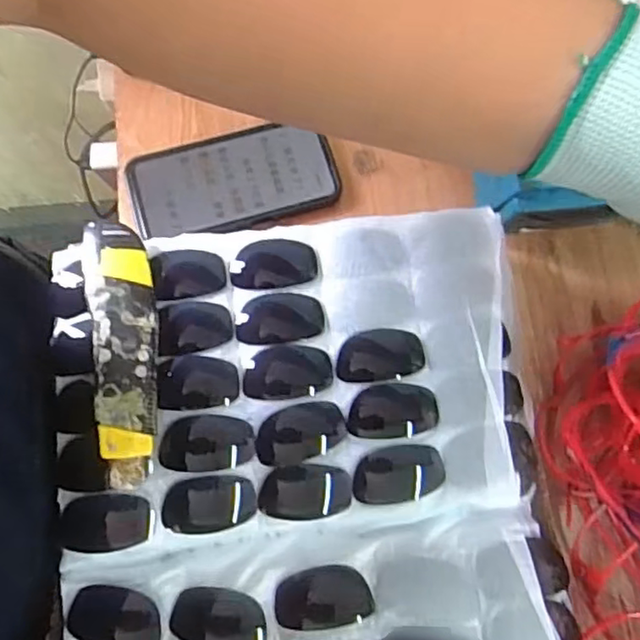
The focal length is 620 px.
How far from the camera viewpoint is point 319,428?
402 millimetres

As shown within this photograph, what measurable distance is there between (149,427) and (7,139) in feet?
2.600

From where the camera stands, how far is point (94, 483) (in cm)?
36.7

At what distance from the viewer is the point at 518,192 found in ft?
1.389

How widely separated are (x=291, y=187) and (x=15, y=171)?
2.460 feet

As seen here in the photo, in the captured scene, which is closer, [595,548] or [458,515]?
[458,515]

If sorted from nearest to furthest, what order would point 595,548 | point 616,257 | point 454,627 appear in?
point 454,627 → point 595,548 → point 616,257

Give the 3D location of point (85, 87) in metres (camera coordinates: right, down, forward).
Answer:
(-0.233, -0.231, 0.615)

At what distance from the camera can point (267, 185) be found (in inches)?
19.56

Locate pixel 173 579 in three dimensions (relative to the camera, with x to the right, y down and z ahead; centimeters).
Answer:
(-8.5, 15.0, 35.8)

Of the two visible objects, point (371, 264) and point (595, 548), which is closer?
point (371, 264)

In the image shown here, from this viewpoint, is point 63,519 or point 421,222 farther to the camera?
point 421,222

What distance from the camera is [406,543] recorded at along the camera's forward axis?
1.216ft

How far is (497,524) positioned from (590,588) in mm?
83

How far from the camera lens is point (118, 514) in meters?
0.386

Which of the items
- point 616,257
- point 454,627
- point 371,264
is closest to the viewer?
point 454,627

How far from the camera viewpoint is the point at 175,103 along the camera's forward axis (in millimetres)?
515

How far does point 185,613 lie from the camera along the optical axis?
0.373 meters

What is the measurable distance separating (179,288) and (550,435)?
285mm

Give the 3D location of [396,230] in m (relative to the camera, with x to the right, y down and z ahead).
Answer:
(0.050, -0.058, 0.404)

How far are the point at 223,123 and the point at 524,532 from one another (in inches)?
14.92

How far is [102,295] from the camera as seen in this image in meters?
0.363
